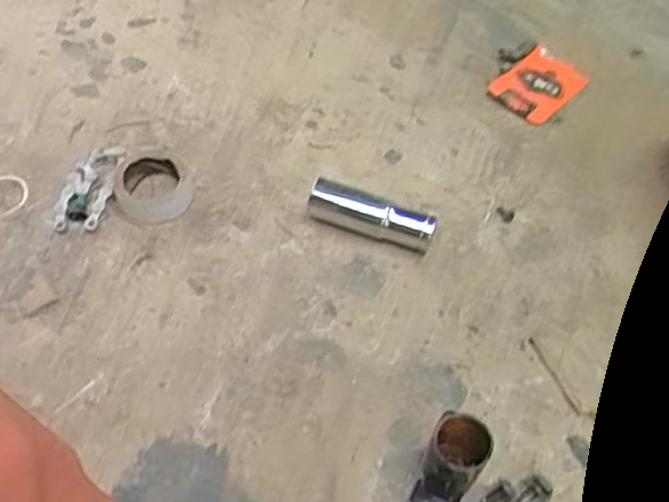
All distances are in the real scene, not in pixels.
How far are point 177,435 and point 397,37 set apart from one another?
1.176 feet

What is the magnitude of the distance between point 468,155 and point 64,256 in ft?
0.89

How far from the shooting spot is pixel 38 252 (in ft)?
1.38

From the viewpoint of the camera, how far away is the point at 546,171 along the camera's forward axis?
48.2 cm

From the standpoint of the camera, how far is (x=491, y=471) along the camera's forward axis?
0.35m

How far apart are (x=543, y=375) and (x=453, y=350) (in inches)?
2.00

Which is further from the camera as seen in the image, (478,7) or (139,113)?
(478,7)

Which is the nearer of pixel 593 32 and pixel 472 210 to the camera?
pixel 472 210

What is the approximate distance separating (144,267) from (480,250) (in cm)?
20.5

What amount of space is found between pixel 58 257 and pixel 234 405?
14.4 centimetres

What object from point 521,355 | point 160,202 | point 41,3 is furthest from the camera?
point 41,3

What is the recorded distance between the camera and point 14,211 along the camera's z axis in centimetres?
43.4

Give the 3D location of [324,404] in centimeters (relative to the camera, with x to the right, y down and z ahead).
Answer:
(-0.5, 8.1, 37.2)

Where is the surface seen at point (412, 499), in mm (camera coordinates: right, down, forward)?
(38, 120, 342)

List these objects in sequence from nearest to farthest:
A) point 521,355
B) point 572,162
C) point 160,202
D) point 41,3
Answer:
point 521,355
point 160,202
point 572,162
point 41,3

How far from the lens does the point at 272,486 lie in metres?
0.34

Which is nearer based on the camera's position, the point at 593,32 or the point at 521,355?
the point at 521,355

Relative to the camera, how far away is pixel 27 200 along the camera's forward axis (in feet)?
1.44

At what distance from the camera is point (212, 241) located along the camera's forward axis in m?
0.43

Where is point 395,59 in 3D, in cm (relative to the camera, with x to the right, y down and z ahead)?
(4.7, -14.8, 54.7)

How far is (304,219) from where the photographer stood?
1.455ft

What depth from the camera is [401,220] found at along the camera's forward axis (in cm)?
43.0

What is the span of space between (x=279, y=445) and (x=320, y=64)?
0.30 m
